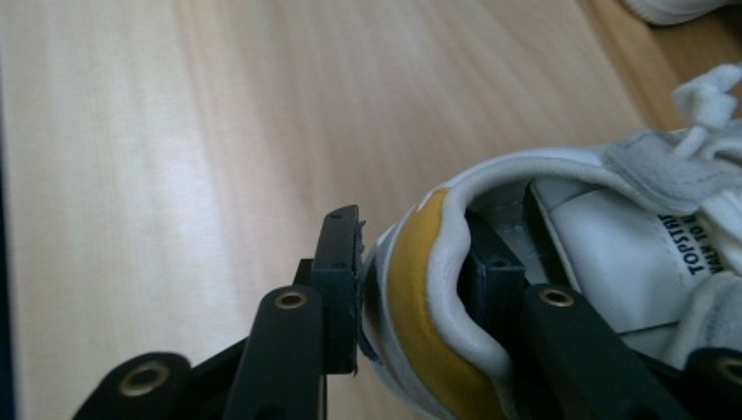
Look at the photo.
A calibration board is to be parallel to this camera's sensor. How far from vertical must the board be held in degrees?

72

